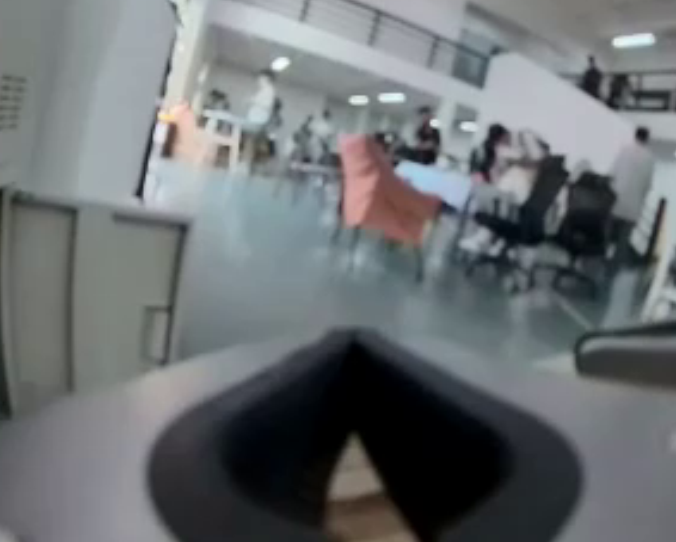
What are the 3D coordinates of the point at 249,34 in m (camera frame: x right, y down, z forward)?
(-1.487, -3.687, 4.764)

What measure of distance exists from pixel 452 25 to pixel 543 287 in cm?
509.2

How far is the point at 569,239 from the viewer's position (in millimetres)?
3291

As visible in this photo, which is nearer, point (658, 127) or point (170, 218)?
point (170, 218)

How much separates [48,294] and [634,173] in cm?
475.5

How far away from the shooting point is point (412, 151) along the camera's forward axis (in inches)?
185.74

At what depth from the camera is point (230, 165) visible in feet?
14.435

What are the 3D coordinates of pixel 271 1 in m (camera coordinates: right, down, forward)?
(-1.181, -4.357, 4.698)

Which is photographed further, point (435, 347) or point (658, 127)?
point (658, 127)

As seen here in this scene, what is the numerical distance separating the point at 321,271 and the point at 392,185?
704mm

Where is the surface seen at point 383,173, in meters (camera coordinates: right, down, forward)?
(0.285, -0.601, 2.160)

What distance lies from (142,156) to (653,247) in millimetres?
6615

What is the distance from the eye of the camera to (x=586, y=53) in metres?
5.241

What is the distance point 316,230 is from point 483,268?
59.67 inches

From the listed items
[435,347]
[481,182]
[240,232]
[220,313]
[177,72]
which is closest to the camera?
[435,347]

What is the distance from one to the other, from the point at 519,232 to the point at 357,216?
1.474 meters

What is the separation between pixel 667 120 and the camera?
4.238m

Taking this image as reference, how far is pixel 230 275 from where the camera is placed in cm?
186.5

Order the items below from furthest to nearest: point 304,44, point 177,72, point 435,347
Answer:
point 304,44
point 177,72
point 435,347

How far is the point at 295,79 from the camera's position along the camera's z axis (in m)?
5.273

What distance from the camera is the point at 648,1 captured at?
379.4 cm

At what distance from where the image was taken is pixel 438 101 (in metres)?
5.488
